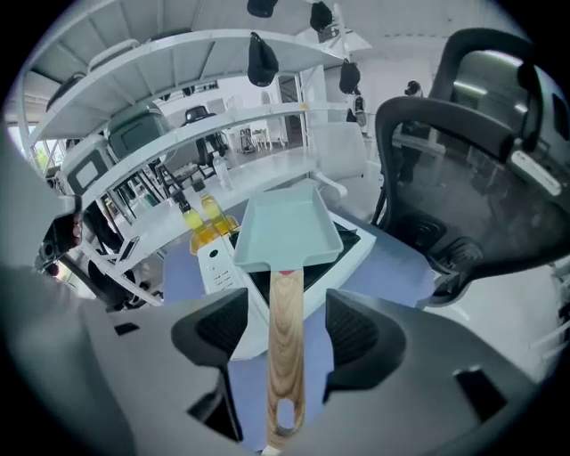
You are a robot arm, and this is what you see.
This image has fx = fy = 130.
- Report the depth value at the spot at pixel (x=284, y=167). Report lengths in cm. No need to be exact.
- 91 centimeters from the camera.
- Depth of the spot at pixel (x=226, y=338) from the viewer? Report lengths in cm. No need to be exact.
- Around 6 centimeters.
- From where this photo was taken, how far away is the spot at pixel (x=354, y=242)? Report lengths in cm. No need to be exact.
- Depth: 25 centimeters.
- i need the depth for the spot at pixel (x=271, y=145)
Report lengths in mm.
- The spot at pixel (x=271, y=145) sits about 3331 millimeters away.
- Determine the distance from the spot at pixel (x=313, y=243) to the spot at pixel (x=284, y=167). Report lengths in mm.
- ~804 millimeters
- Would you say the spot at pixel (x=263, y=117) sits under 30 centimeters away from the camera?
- No.
